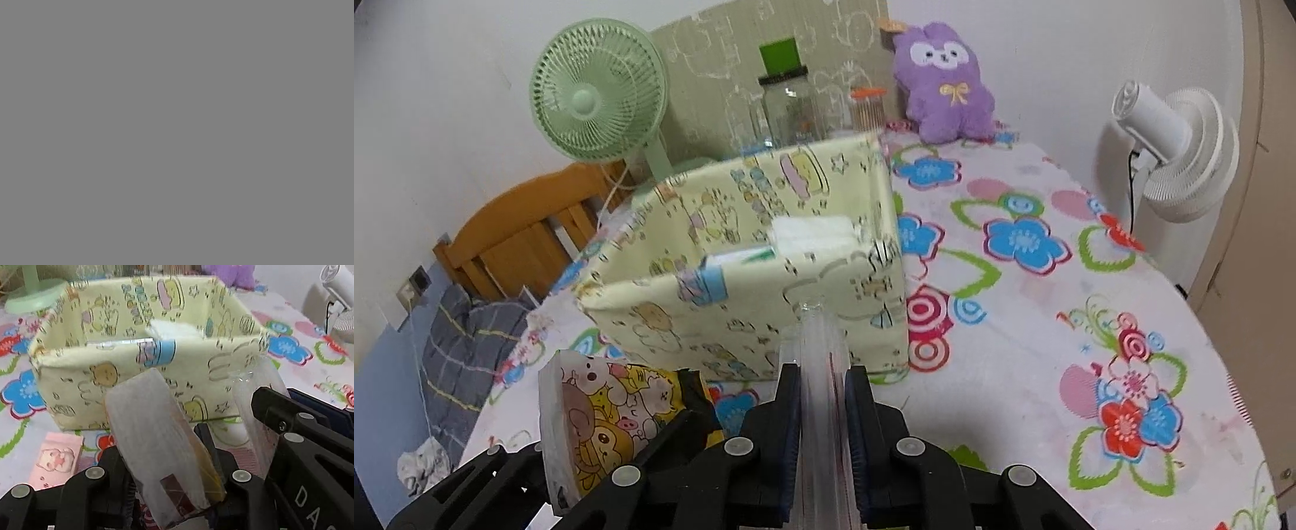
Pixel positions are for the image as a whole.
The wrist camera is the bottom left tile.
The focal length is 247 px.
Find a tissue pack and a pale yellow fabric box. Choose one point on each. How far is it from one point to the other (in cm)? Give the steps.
Tissue pack: at (159, 445), depth ≈ 7.7 cm
Pale yellow fabric box: at (139, 360), depth ≈ 17.7 cm
Gap across the image ≈ 3.3 cm
Depth gap = 17.7 − 7.7 = 10.0 cm
Total distance = √(gap across the image² + depth gap²) = √(3.3² + 10.0²) = 10.5 cm
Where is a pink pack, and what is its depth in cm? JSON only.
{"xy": [57, 460], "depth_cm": 19.0}
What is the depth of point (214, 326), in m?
0.299
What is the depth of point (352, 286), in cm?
57.0
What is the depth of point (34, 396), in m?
0.265
